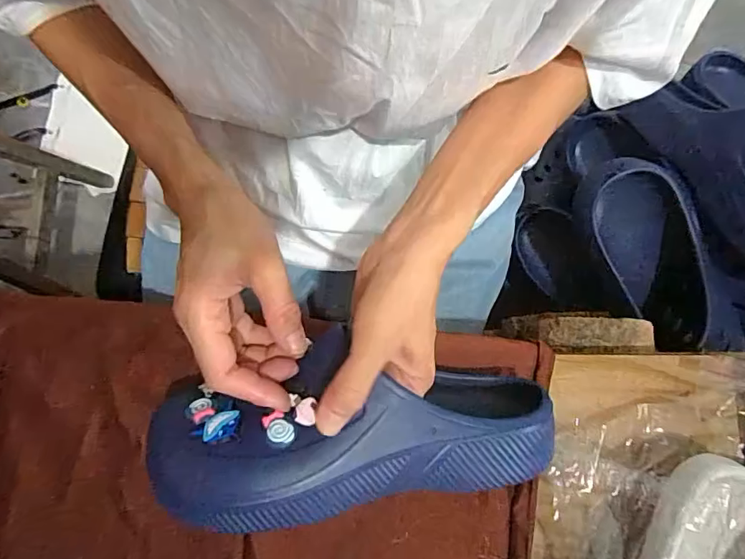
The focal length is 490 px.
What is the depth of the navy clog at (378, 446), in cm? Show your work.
Endpoints: (145, 462), (542, 387)
Real size ≈ 25.5 cm
Size in the image = √((542 - 145)² + (462 - 387)²) = 404 px
Depth = focal length × real size / size in the image = 490 × 25.5 / 404 = 30.9 cm
